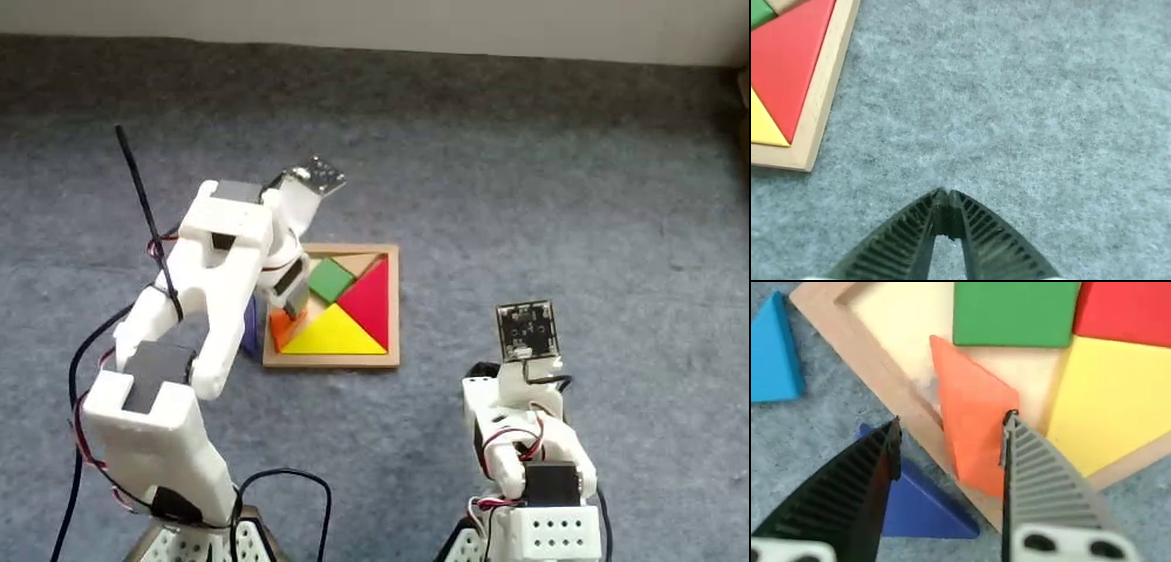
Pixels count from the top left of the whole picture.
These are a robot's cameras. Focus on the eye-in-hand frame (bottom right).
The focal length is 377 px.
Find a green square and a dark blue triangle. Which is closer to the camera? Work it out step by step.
Green square: pixel (1021, 282), depth ~ 10.6 cm
Dark blue triangle: pixel (923, 507), depth ~ 14.1 cm
Comparison: 10.6 < 14.1
Closer to the camera: green square
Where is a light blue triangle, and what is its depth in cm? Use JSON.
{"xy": [758, 362], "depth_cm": 11.9}
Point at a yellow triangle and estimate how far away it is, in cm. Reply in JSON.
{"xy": [1122, 401], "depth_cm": 12.2}
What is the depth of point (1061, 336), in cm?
11.2
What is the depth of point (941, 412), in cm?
12.3
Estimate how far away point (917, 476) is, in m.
0.139
